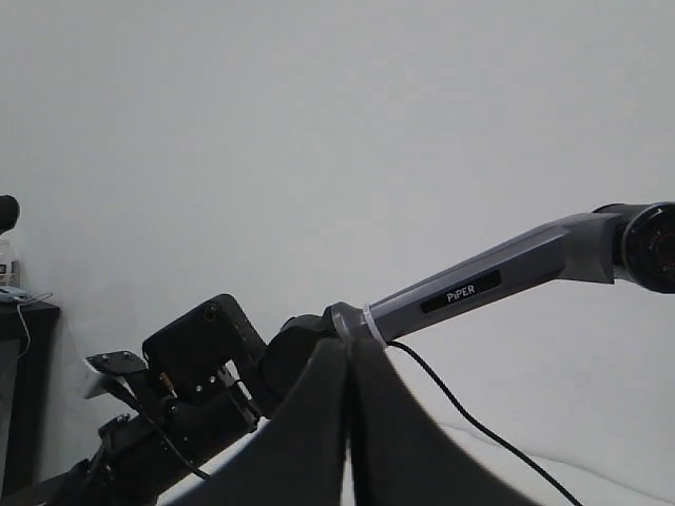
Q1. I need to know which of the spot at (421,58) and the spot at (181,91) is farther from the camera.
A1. the spot at (181,91)

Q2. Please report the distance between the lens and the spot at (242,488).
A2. 63 mm

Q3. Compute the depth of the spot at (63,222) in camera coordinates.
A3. 1332 mm

